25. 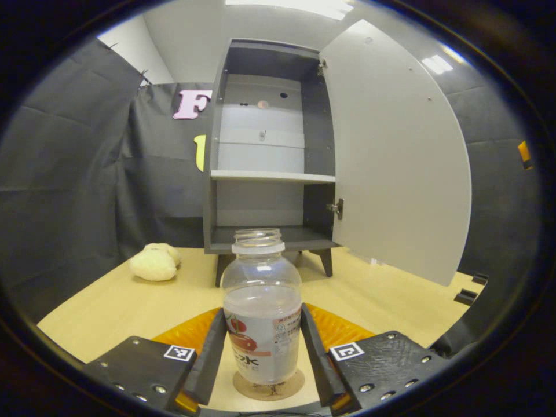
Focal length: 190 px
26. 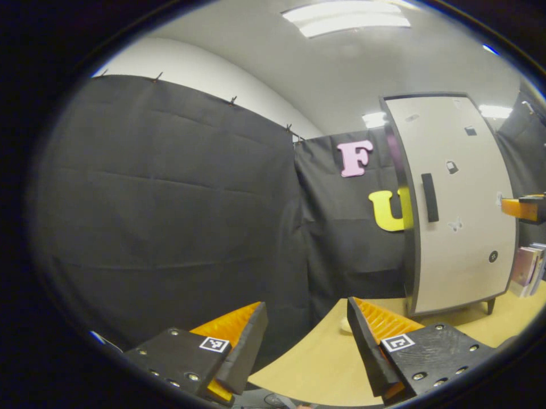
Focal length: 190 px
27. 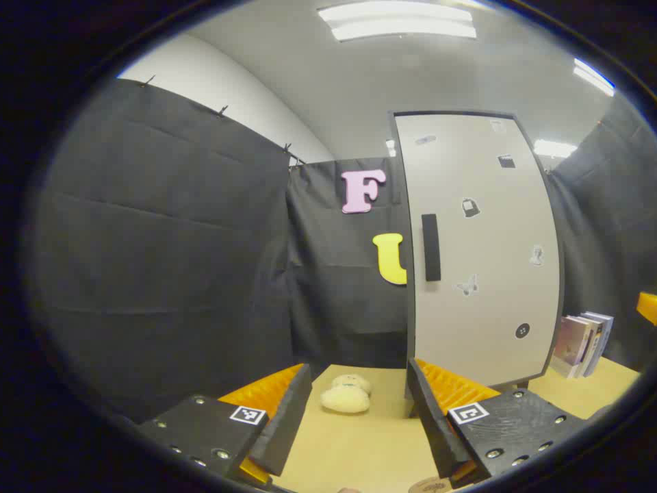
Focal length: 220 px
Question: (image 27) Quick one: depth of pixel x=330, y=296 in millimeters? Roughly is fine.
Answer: 1123 mm

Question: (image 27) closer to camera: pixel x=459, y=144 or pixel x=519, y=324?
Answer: pixel x=519, y=324

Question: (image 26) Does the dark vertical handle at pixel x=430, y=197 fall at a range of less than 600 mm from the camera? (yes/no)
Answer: yes

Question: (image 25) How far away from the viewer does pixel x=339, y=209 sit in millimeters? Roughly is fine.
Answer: 495 mm

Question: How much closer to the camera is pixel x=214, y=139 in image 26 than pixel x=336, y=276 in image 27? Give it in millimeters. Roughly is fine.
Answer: 227 mm

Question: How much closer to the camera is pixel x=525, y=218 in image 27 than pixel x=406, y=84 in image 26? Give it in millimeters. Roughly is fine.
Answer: 1093 mm

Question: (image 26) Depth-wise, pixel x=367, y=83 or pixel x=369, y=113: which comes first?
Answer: pixel x=367, y=83

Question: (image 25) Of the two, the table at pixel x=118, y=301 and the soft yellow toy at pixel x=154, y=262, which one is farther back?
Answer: the soft yellow toy

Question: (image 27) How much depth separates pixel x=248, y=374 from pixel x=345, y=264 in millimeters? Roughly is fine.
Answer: 374 mm

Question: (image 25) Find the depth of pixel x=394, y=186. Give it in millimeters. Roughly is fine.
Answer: 317 mm

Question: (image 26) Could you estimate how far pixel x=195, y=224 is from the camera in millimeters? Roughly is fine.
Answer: 755 mm

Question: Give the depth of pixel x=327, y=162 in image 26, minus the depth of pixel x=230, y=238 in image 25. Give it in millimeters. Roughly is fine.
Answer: 854 mm

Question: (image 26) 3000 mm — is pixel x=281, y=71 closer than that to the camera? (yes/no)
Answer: yes

